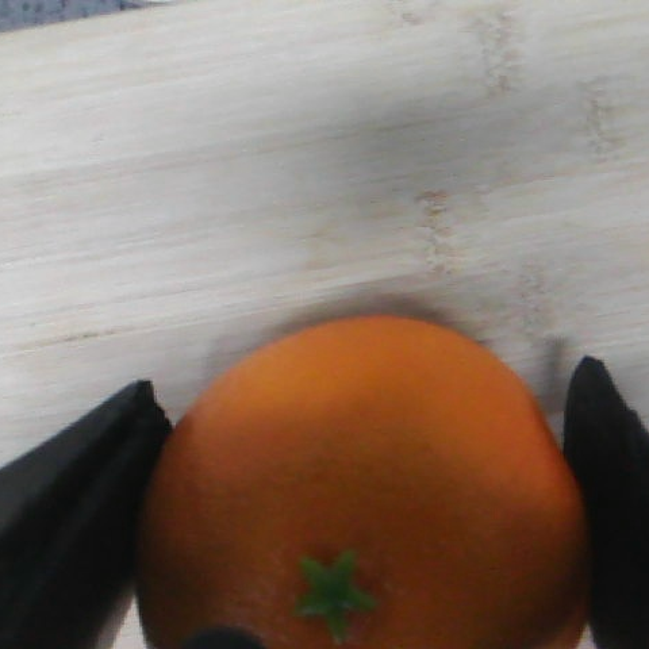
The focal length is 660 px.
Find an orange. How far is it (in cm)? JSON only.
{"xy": [373, 442], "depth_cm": 9.1}
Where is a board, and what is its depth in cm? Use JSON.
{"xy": [194, 181], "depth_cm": 14.7}
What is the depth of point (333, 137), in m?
0.147
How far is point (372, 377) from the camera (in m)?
0.099
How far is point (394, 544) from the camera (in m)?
0.085
